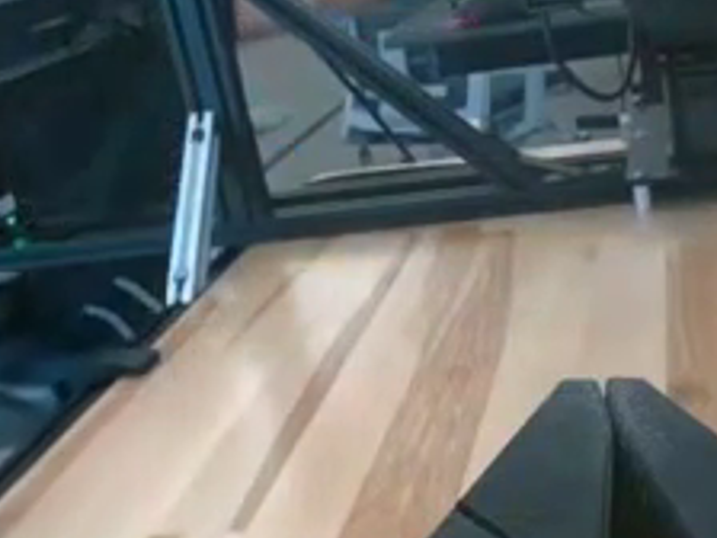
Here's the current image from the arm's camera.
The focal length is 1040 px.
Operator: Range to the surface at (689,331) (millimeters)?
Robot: ~530 mm
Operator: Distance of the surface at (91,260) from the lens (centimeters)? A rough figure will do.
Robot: ~85 cm
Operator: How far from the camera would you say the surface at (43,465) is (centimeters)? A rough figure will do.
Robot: ~56 cm
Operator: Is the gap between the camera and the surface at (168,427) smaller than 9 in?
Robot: nope
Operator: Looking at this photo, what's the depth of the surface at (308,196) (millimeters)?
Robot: ~868 mm
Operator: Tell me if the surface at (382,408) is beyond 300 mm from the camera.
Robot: yep
